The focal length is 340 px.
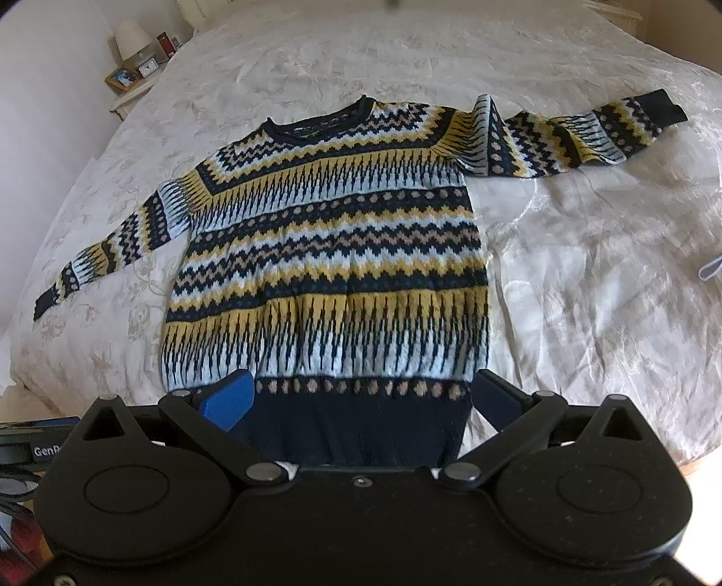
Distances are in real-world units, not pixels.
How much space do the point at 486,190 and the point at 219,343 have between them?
371 millimetres

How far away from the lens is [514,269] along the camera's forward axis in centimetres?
33.1

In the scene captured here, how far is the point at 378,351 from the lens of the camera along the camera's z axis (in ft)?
1.072

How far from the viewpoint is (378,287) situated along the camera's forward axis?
35.3 cm

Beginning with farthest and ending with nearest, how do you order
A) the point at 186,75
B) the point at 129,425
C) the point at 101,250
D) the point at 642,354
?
the point at 186,75
the point at 101,250
the point at 642,354
the point at 129,425

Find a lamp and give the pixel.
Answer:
[131, 39]

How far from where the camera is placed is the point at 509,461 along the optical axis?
0.060m

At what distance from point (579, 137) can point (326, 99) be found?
0.432m

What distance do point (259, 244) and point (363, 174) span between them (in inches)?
6.42

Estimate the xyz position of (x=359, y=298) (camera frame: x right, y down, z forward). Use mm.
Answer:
(-9, -3, 352)

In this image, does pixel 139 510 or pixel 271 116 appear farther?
pixel 271 116

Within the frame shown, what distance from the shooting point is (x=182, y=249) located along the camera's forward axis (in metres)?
0.454

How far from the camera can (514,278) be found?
12.88 inches

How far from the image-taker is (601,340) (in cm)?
27.6

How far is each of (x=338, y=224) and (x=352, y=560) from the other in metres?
0.383

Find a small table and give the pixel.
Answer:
[130, 97]

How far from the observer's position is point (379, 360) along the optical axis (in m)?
0.323

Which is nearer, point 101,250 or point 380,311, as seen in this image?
point 380,311

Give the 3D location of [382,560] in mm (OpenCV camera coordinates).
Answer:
(2, 37, 38)

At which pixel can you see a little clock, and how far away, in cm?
(148, 68), 113.2 cm
